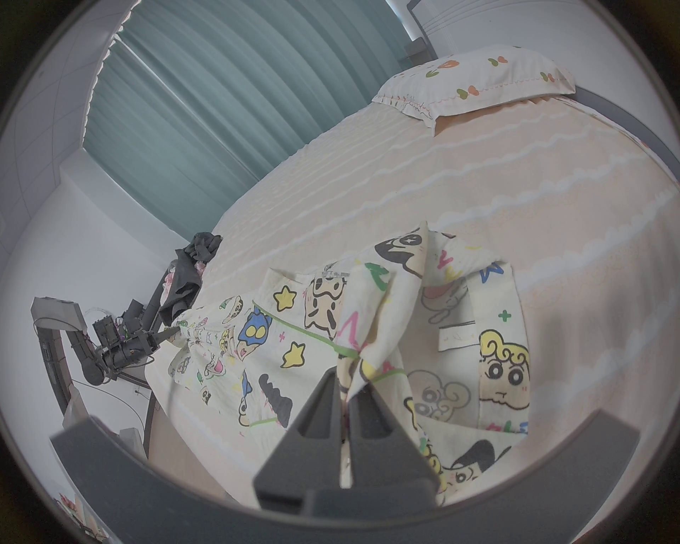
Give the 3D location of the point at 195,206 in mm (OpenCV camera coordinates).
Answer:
(-1700, -783, 1742)

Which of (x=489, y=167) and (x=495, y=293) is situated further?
(x=489, y=167)

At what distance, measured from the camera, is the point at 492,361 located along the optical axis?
0.083 m

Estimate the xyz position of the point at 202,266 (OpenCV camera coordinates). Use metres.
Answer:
(-0.600, -0.026, 0.690)

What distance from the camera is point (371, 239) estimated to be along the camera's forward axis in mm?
201

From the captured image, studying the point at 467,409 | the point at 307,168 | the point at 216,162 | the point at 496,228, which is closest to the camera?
the point at 467,409

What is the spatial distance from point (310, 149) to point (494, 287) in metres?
0.991

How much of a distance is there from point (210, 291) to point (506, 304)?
58.9cm

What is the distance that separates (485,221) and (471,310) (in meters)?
0.084

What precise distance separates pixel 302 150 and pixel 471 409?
4.100ft

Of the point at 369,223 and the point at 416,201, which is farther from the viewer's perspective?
the point at 369,223

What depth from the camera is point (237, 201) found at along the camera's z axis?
136.5 centimetres

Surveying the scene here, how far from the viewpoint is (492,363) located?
8.2cm

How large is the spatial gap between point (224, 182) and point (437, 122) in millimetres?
1965

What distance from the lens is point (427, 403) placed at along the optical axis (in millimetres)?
92

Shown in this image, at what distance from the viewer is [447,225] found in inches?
6.04

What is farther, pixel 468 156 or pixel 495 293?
pixel 468 156

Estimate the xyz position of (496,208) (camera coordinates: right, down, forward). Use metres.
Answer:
(0.144, -0.059, 0.130)

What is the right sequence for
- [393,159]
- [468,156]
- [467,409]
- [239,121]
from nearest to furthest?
[467,409]
[468,156]
[393,159]
[239,121]

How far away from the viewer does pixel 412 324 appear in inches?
5.02

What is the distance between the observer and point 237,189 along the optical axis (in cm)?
161.8

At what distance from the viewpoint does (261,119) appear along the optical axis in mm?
1120

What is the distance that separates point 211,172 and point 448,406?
2.175 metres
